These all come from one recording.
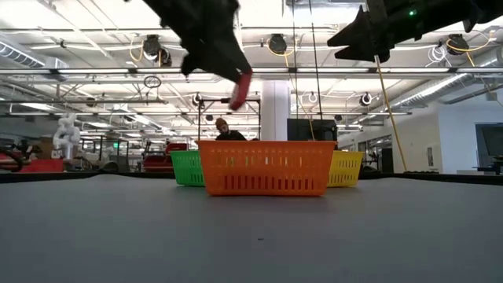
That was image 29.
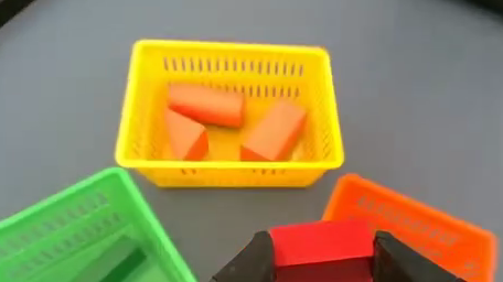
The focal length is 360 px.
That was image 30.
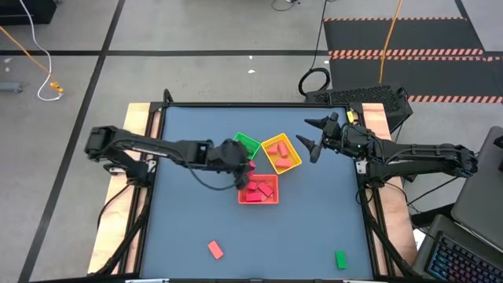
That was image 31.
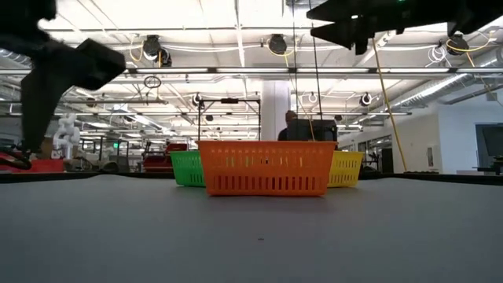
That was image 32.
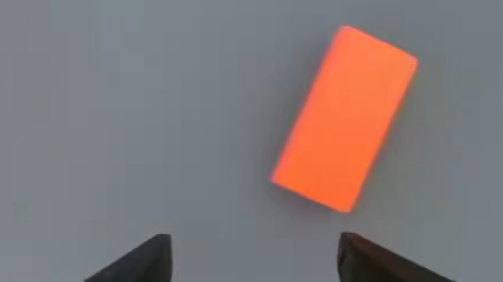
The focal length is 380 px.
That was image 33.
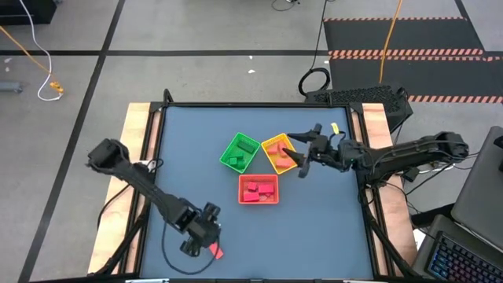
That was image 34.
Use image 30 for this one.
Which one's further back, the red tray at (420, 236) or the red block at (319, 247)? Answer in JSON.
{"result": "red tray"}

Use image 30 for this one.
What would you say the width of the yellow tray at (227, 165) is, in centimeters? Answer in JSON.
{"result_cm": 15.6}

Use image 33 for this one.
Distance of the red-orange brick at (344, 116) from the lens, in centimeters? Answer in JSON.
{"result_cm": 14.0}

